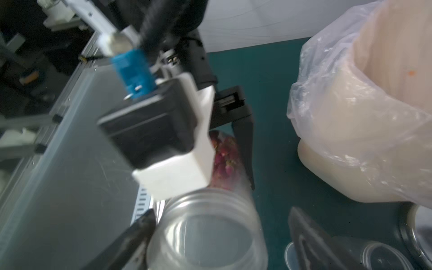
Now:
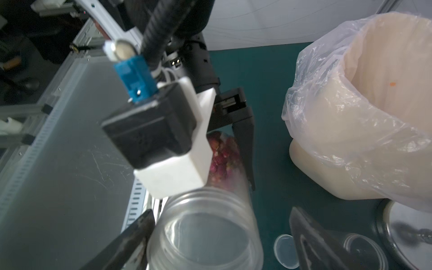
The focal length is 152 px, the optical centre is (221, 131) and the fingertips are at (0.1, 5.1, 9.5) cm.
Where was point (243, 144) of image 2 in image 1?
[242, 143]
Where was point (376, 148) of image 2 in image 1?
[397, 145]
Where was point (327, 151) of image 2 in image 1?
[338, 150]
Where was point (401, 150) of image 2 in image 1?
[427, 147]
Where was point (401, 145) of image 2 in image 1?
[426, 141]
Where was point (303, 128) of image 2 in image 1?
[310, 126]
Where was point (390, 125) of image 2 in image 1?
[413, 118]
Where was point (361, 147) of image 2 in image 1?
[378, 144]
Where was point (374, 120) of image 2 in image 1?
[392, 113]
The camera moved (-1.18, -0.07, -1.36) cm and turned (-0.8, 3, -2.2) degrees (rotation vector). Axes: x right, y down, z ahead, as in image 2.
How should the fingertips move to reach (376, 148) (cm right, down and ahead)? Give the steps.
Same point in image 1: (397, 145)
Lens distortion: small
Corrected for the turn = (397, 145) rotated by (0.8, -3, 2.2) degrees = (379, 148)
Parallax in x = 379 - 376 = 3 px, too small to triangulate
Depth: about 17.0 cm
Right of the camera: about 17.5 cm
Down from the camera: about 1.8 cm
Offset = (right, down, depth) - fingertips = (17.5, 1.8, 17.0) - (0.1, 5.1, 9.5) = (17.4, -3.3, 7.5) cm
Between the fingers? no
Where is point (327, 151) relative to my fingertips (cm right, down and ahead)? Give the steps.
Same point in image 1: (338, 150)
Lens distortion: small
Corrected for the turn = (338, 150) rotated by (0.8, -3, 2.2) degrees = (325, 151)
Parallax in x = 325 - 327 = -2 px, too small to triangulate
Depth: about 21.4 cm
Right of the camera = (x - centre x) * depth / focal length = (327 - 221) * 21.4 / 152 = 14.9 cm
Down from the camera = (y - centre y) * depth / focal length = (151 - 131) * 21.4 / 152 = 2.8 cm
Offset = (right, down, depth) - fingertips = (14.9, 2.8, 21.4) - (0.1, 5.1, 9.5) = (14.8, -2.3, 11.9) cm
Between the fingers? no
